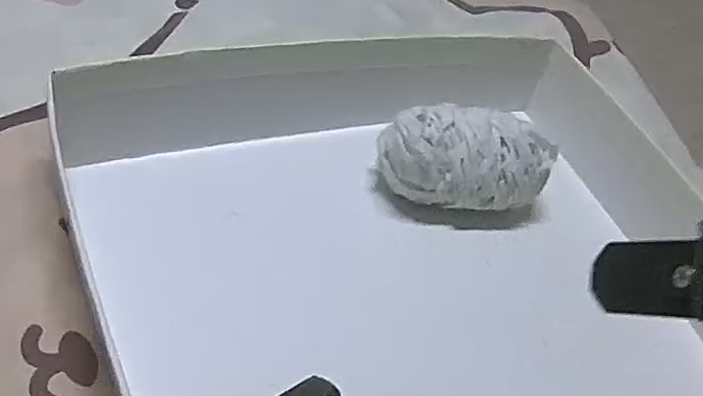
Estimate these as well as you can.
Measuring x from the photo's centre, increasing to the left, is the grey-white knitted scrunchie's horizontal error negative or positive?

negative

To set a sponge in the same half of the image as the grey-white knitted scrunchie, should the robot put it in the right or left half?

right

